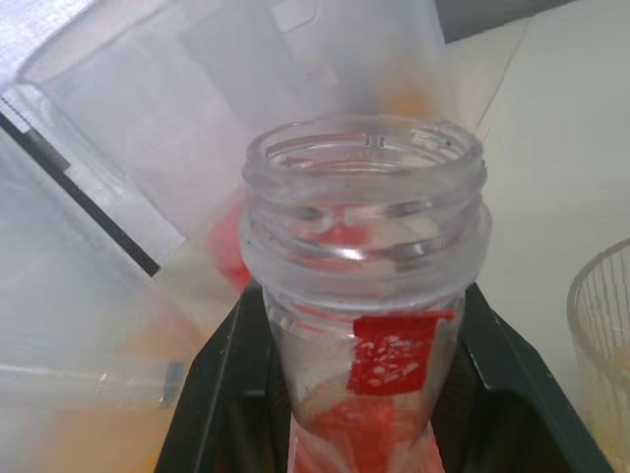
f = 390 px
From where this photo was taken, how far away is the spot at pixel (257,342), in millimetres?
About 62 mm from the camera.

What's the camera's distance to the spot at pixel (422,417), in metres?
Maybe 0.063 m.

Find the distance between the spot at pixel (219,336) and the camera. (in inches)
Looks like 2.5 in.

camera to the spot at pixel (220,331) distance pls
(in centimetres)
Depth: 6.5 cm.

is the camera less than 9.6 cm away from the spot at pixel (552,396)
yes

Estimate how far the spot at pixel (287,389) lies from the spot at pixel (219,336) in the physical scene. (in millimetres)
It comes to 14 mm.

